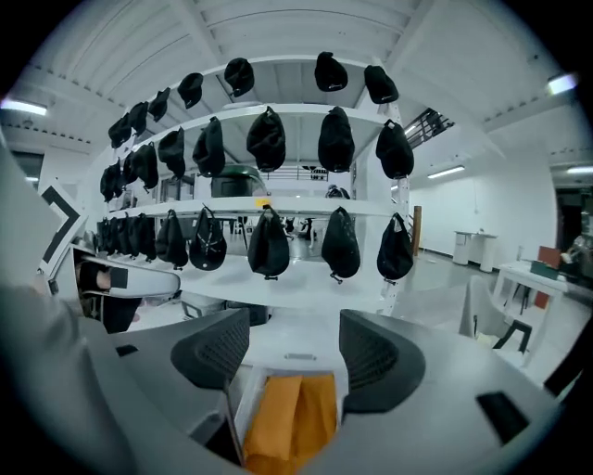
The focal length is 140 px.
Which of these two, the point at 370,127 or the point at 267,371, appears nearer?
the point at 370,127

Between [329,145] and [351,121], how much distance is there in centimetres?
25.3

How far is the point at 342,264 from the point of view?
466 millimetres

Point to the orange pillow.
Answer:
[291, 418]

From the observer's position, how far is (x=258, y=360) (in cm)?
62.8

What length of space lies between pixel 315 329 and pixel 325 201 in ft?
2.85

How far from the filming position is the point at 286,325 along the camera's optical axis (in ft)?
3.11

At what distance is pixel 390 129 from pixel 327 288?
0.76 m

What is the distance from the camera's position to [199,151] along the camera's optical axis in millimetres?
426

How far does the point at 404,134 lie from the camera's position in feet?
1.20

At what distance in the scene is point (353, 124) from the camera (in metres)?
0.49

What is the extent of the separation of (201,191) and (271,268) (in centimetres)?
613.7

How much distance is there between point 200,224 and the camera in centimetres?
47.9

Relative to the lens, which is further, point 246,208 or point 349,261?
point 246,208

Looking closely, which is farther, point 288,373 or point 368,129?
point 288,373

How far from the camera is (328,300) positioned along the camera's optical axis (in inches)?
22.19

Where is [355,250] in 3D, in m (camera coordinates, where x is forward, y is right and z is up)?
(0.420, 0.196, -0.021)

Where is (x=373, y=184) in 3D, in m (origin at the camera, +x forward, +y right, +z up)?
(0.875, 0.576, 0.425)
